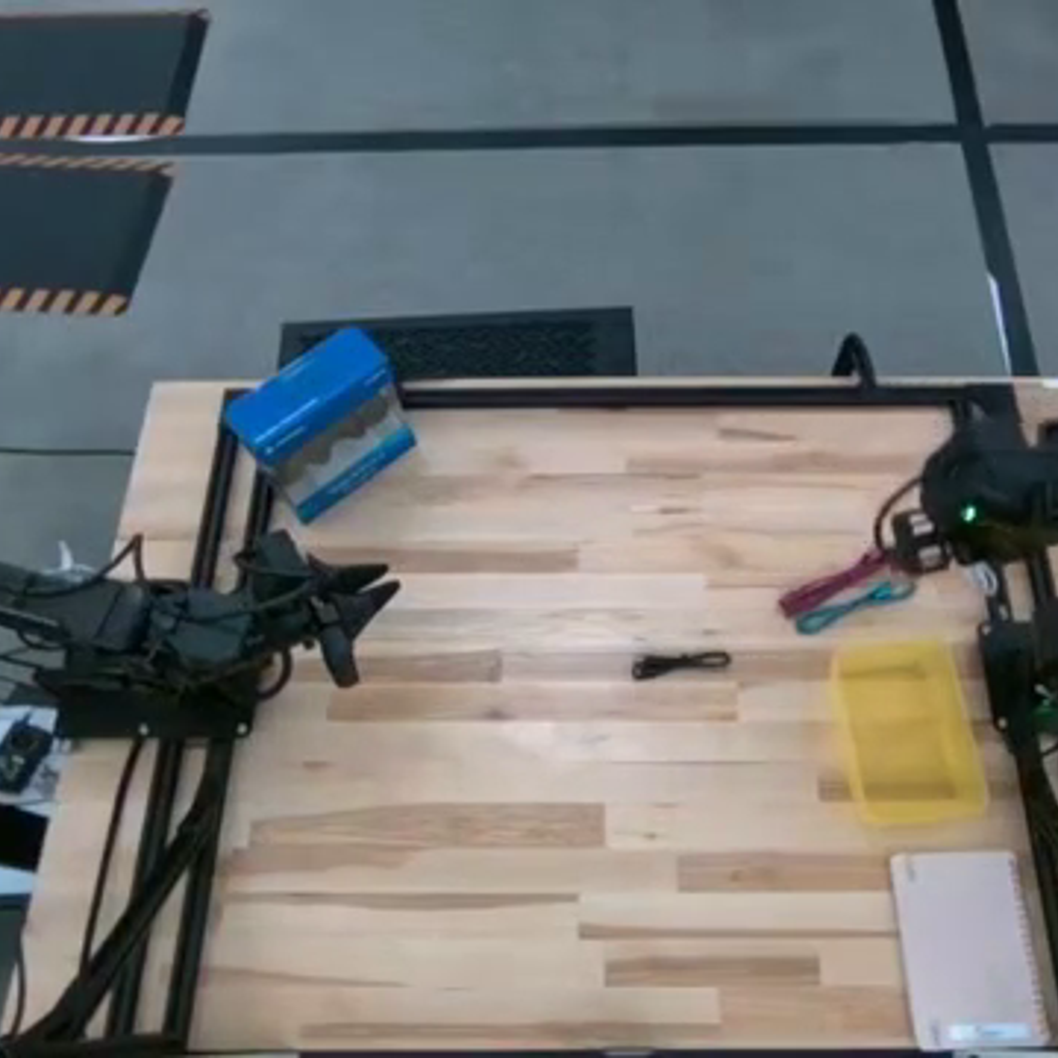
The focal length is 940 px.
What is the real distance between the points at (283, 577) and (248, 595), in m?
0.061
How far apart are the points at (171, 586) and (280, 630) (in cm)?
10.1
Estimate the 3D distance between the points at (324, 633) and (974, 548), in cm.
56.9
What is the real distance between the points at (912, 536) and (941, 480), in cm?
8.8
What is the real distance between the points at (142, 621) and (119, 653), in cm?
3.3
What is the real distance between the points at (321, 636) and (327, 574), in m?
0.094
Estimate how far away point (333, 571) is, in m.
0.923
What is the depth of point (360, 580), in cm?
94.5
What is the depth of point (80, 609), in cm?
82.7
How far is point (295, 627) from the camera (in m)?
0.876
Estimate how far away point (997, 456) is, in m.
0.646
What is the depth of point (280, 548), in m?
0.852
